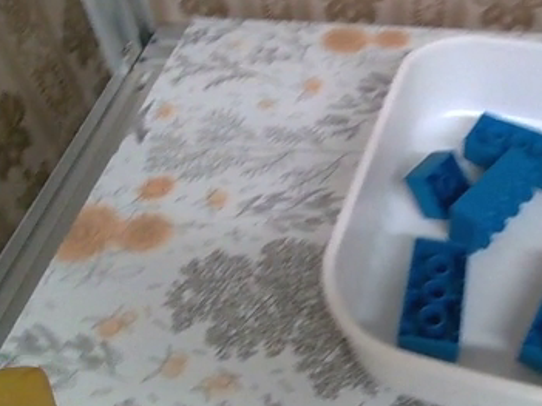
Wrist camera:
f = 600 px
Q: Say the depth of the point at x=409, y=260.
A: 358mm.
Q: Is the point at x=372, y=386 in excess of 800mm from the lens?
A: No.
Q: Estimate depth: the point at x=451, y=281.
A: 321mm.
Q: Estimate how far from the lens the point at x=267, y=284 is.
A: 363mm.
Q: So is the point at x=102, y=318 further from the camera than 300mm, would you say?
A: Yes.
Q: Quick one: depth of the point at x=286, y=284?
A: 361mm.
